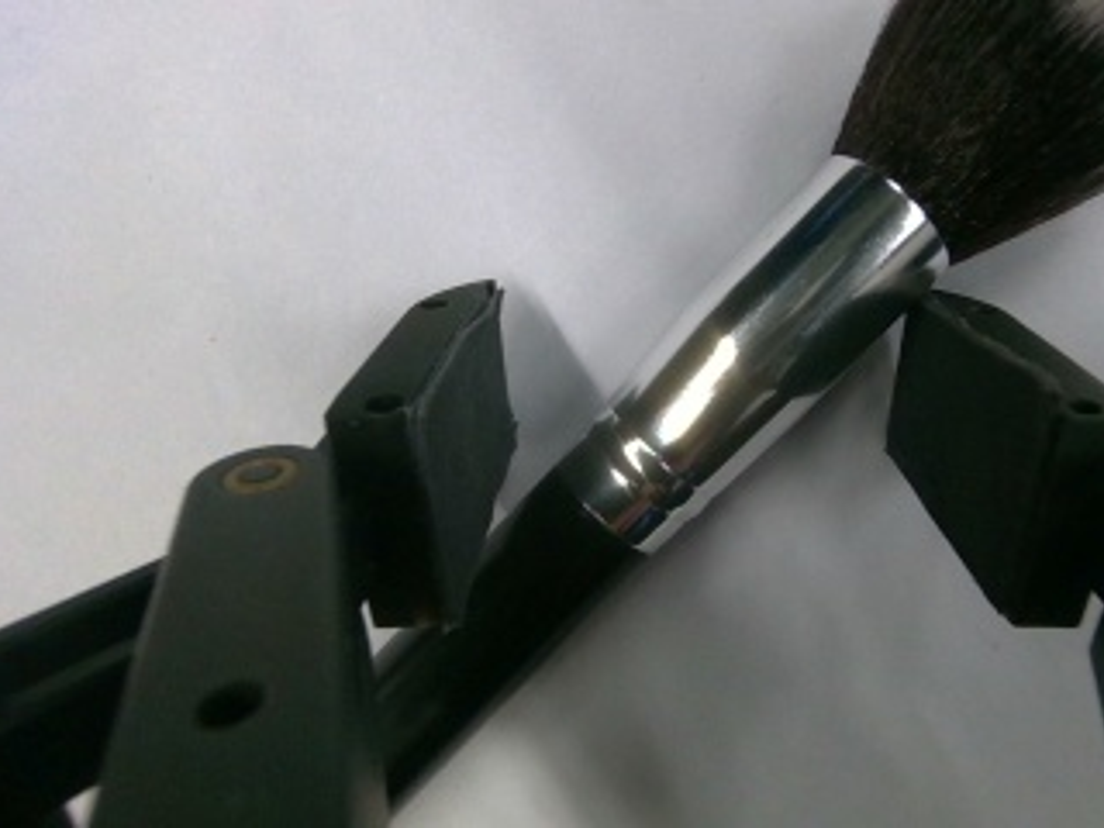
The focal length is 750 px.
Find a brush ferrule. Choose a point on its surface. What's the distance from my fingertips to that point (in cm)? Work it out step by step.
Where the fingertips would meet: at (691, 382), depth ≈ 10.8 cm
Brush ferrule: at (843, 260), depth ≈ 8.6 cm
Forward = object depth - fingertip depth = 8.6 - 10.8 = -2.2 cm
Right of the fingertips ≈ 1.6 cm
Down from the fingertips ≈ -1.3 cm
Distance = sqrt(forward^2 + right^2 + down^2) = sqrt((-2.2)^2 + 1.6^2 + (-1.3)^2) = 3.0 cm
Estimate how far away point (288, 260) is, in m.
0.10
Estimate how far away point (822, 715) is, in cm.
10.8
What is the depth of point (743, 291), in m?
0.09
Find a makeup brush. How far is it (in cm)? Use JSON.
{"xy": [1012, 91], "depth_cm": 8.0}
